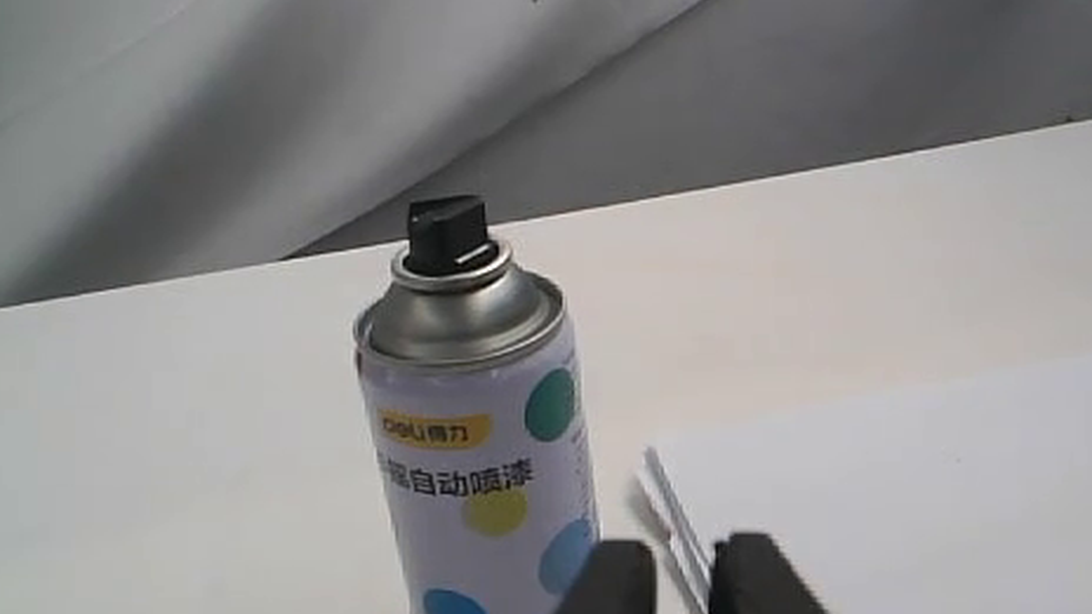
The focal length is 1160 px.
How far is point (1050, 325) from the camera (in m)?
0.547
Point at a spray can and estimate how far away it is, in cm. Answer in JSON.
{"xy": [467, 361], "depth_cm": 29.8}
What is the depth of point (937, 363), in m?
0.526
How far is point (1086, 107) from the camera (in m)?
1.170
